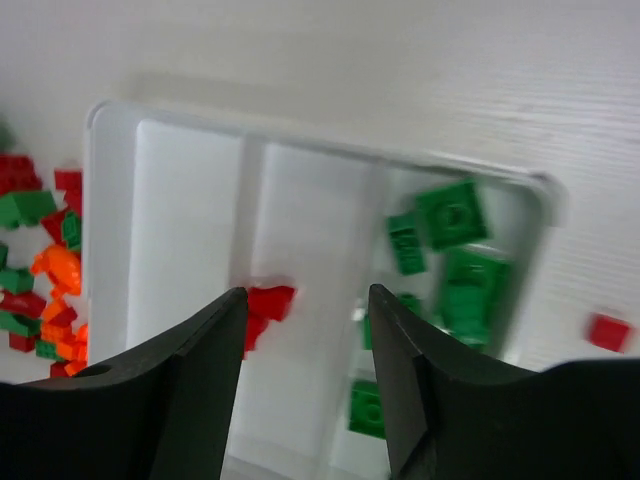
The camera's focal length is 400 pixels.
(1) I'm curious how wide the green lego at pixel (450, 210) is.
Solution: 3.0 centimeters
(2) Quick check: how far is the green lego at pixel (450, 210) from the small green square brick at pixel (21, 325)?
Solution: 35.9 centimeters
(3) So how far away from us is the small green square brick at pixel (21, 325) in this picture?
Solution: 33.4 centimeters
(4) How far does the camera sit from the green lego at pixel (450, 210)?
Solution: 20.1 centimeters
